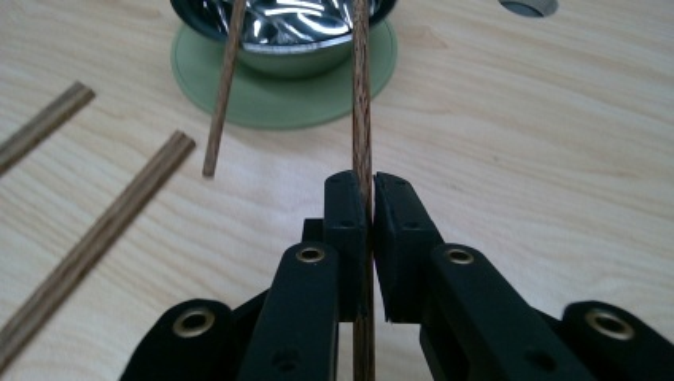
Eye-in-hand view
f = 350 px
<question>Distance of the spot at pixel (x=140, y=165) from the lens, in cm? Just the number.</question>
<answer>20.0</answer>
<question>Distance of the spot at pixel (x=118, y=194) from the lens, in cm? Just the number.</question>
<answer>19.0</answer>
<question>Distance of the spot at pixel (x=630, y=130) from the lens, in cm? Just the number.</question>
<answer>21.8</answer>
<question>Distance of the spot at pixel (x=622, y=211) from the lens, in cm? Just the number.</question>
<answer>18.9</answer>
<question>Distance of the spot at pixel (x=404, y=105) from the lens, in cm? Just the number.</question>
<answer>22.6</answer>
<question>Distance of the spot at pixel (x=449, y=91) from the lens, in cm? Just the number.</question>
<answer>23.3</answer>
